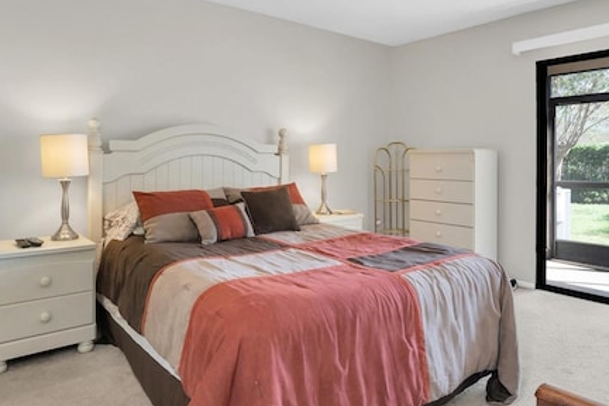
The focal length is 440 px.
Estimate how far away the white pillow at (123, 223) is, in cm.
307.9
